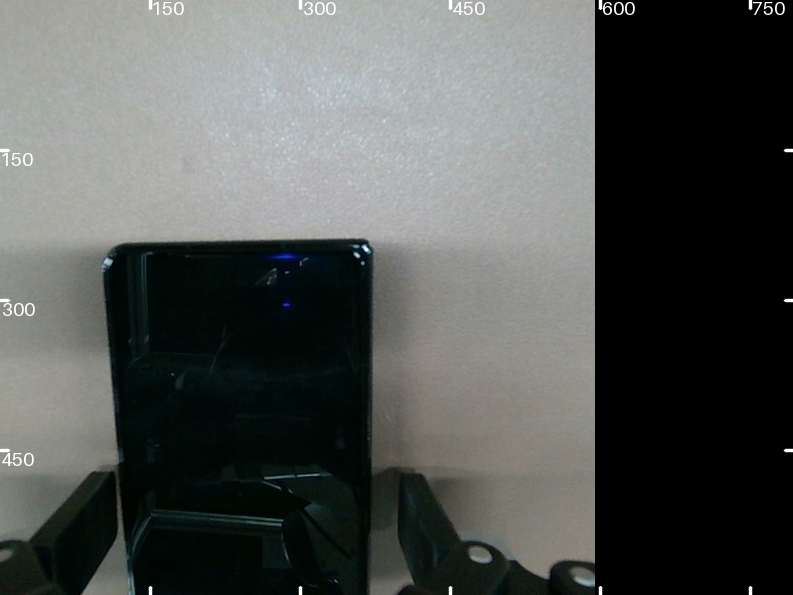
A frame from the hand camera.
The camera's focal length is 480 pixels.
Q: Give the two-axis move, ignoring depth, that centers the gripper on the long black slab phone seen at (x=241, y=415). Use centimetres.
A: 0.2 to the left and 3.5 up
